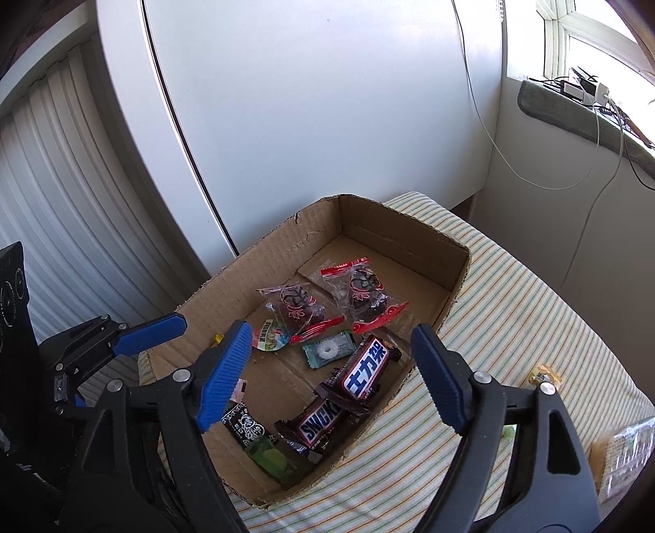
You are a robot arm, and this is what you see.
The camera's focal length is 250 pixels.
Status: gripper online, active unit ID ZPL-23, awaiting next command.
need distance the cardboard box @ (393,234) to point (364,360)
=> It's about 13.8 centimeters.
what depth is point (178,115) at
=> Around 16.2 centimeters.
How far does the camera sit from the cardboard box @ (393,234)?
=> Close to 25.8 centimeters.
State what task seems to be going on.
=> Picking or sorting wrapped snacks
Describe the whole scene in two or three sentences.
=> An open cardboard box holding several wrapped snacks sits on a striped cloth, with black gripper arms with blue pads reaching in from the bottom and left. Behind it are a large pale, smooth panel and a white wall, and cables hang from a windowsill at the upper right. A small gold-wrapped item and a clear package lie on the cloth outside the box.
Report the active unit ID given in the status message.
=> ZPL-23
